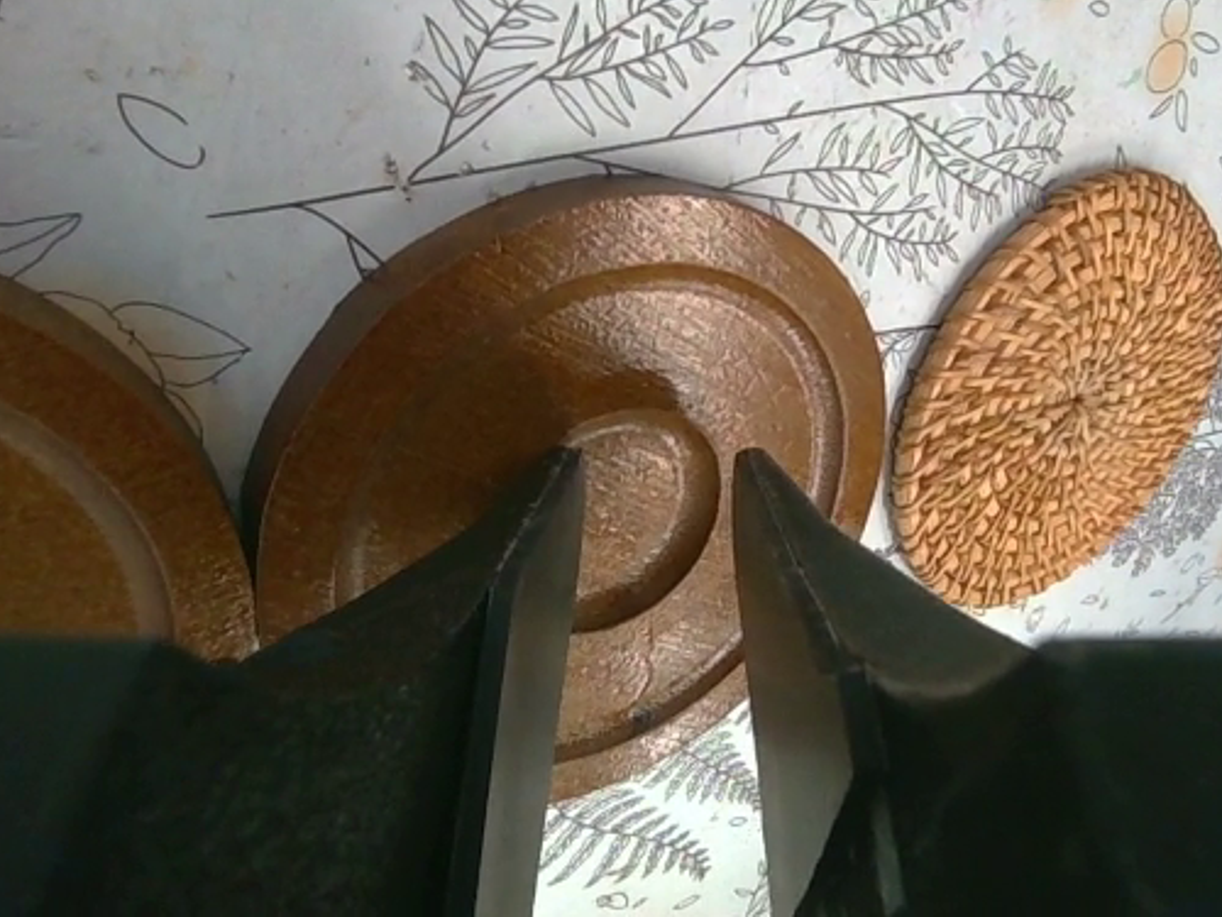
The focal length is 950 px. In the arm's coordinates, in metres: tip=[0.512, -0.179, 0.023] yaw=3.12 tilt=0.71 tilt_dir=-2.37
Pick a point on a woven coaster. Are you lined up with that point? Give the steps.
Woven coaster: at (1057, 397)
Going straight down, the gripper lands at: (651, 461)
Error right in the image ≈ 0.106 m
Error up in the image ≈ -0.018 m (measured in the arm's xy plane; from this camera angle, the point appears above the landing spot)
Image right, in the arm's axes = (cos(yaw), sin(yaw)) = (cos(3.12), sin(3.12)) = (-1.000, 0.022)
Image up, in the arm's axes = (-sin(yaw), cos(yaw)) = (-0.022, -1.000)
Move = error right · image right + error up · image up = 0.106 · (-1.000, 0.022) + (-0.018) · (-0.022, -1.000) = (-0.106, 0.020) m
Goal = tip + move = (0.512, -0.179) + (-0.106, 0.020) = (0.406, -0.159) m
Length of the move = √((-0.106)² + 0.020²) = 0.108 m
Lined up (within 0.02 m)? 0.108 ≥ 0.02, so no
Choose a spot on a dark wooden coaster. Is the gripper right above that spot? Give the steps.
Dark wooden coaster: at (651, 324)
Going straight down, the gripper lands at: (651, 461)
Error right in the image ≈ 0.000 m
Error up in the image ≈ 0.023 m
Image right, in the arm's axes = (cos(yaw), sin(yaw)) = (cos(3.12), sin(3.12)) = (-1.000, 0.022)
Image up, in the arm's axes = (-sin(yaw), cos(yaw)) = (-0.022, -1.000)
Move = error right · image right + error up · image up = 0.000 · (-1.000, 0.022) + 0.023 · (-0.022, -1.000) = (-0.001, -0.023) m
Goal = tip + move = (0.512, -0.179) + (-0.001, -0.023) = (0.511, -0.202) m
Length of the move = √((-0.001)² + (-0.023)²) = 0.023 m
Lined up (within 0.02 m)? 0.023 ≥ 0.02, so no
